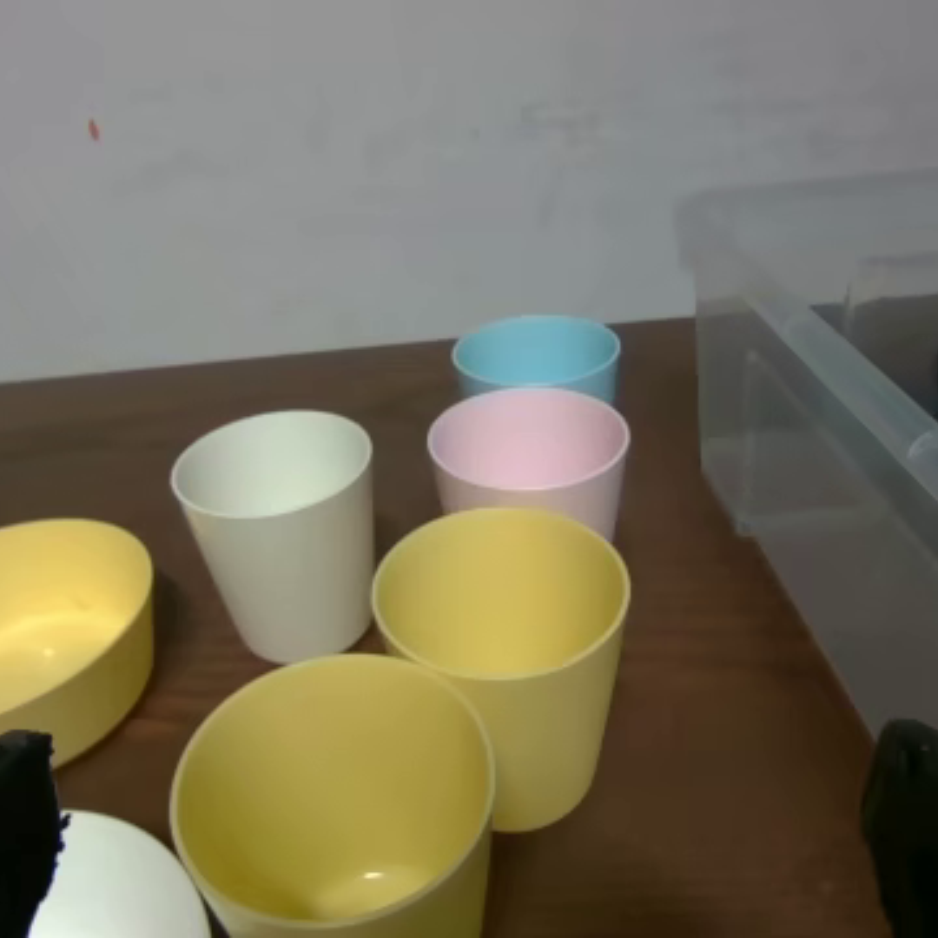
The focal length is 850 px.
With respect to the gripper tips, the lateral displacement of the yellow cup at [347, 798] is 2.8 centimetres left.
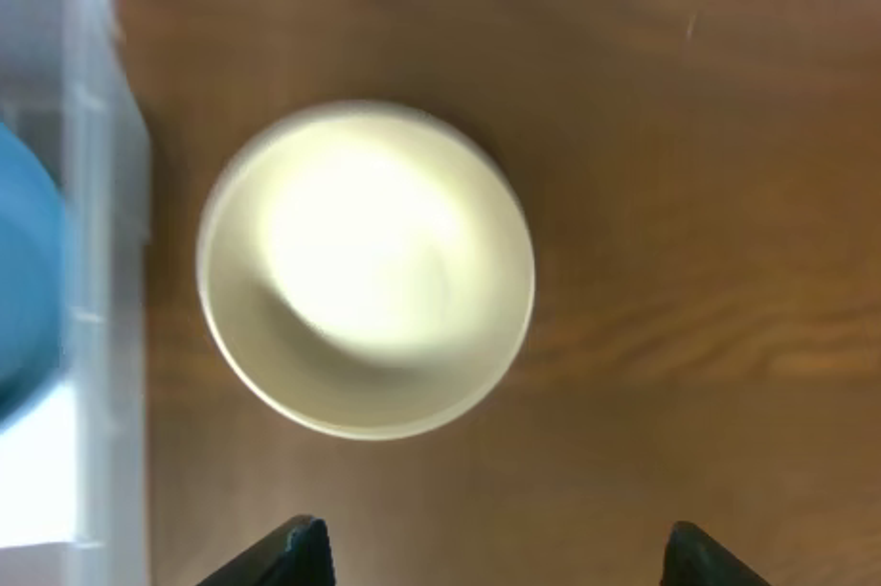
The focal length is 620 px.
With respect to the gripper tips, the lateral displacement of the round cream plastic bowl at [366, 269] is 7.6 centimetres left.
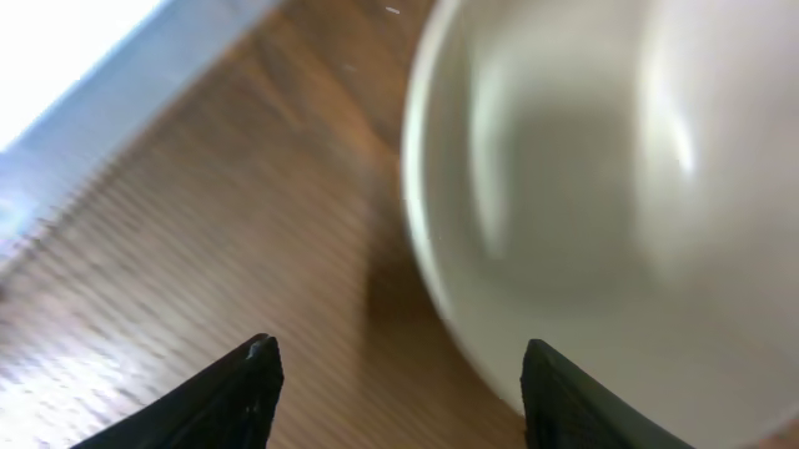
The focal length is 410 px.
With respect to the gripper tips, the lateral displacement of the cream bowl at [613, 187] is 9.8 centimetres right.
